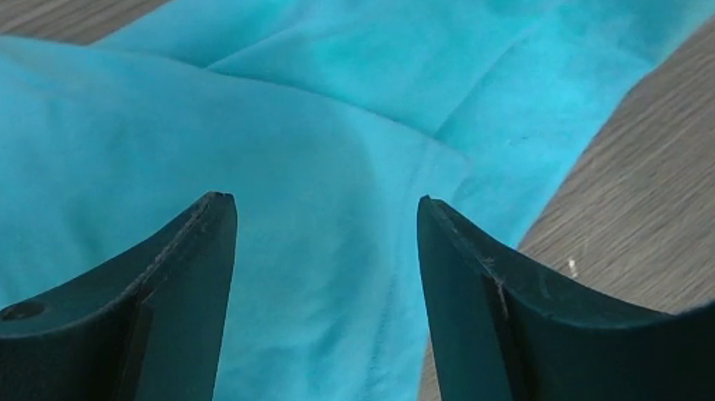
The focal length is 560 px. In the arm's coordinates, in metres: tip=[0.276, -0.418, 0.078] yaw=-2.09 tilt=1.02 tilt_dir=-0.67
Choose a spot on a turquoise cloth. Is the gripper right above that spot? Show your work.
Turquoise cloth: at (450, 13)
Where the gripper would land: (294, 210)
Gap right in the picture: about 0.052 m
Gap up in the picture: about 0.070 m
Picture right, in the arm's axes = (cos(yaw), sin(yaw)) = (cos(-2.09), sin(-2.09)) = (-0.496, -0.868)
Picture up, in the arm's axes = (-sin(yaw), cos(yaw)) = (0.868, -0.496)
Move = gap right * picture right + gap up * picture up = 0.052 * (-0.496, -0.868) + 0.070 * (0.868, -0.496) = (0.035, -0.080) m
Goal = tip + move = (0.276, -0.418) + (0.035, -0.080) = (0.311, -0.498) m
Length of the move = sqrt(0.035^2 + (-0.080)^2) = 0.087 m
Lined up (within 0.02 m)? 0.087 >= 0.02, so no
